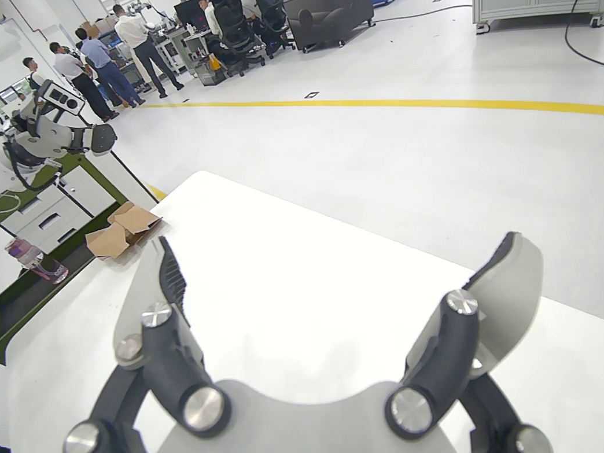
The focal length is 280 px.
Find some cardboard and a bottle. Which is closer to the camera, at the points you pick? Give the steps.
Cardboard: pixel (133, 223), depth ~ 59.1 cm
Bottle: pixel (32, 259), depth ~ 82.2 cm
Comparison: 59.1 < 82.2
Answer: cardboard
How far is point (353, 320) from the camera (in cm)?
33.0
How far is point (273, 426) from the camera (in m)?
0.055
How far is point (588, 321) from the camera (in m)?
0.243
